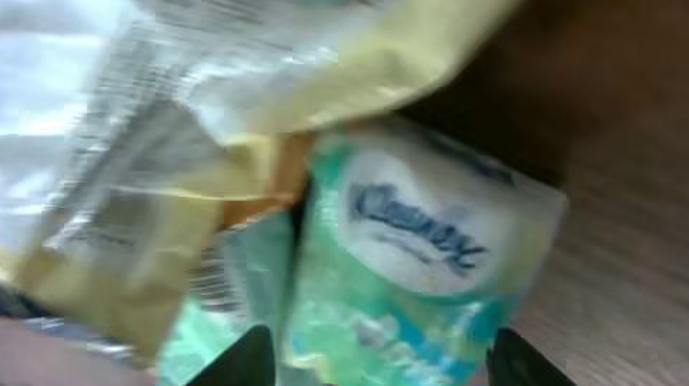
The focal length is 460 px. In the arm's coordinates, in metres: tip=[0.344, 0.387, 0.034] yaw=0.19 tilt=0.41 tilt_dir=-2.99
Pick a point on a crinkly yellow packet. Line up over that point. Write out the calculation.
Crinkly yellow packet: at (398, 70)
Going straight down, the gripper lands at: (397, 319)
Offset right in the image ≈ -0.002 m
Offset up in the image ≈ 0.054 m
Image right, in the arm's axes = (cos(yaw), sin(yaw)) = (cos(0.19), sin(0.19)) = (0.982, 0.189)
Image up, in the arm's axes = (-sin(yaw), cos(yaw)) = (-0.189, 0.982)
Move = offset right × image right + offset up × image up = -0.002 × (0.982, 0.189) + 0.054 × (-0.189, 0.982) = (-0.012, 0.053) m
Target = tip + move = (0.344, 0.387) + (-0.012, 0.053) = (0.332, 0.440) m
Length of the move = √((-0.012)² + 0.053²) = 0.054 m
Lined up before the move (within 0.02 m)? 0.054 ≥ 0.02, so no
